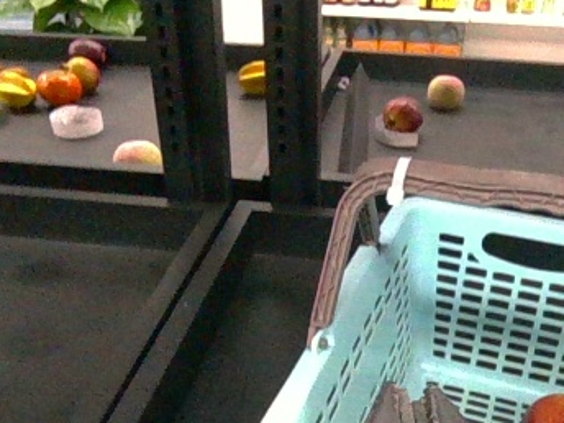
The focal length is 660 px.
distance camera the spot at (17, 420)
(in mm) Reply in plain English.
About 649 millimeters from the camera.
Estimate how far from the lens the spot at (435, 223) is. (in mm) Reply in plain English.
The camera is 624 millimeters from the spot at (435, 223).
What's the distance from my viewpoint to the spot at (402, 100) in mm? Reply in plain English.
Roughly 1271 millimeters from the viewpoint.
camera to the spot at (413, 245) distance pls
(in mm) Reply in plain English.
Estimated at 622 millimeters.
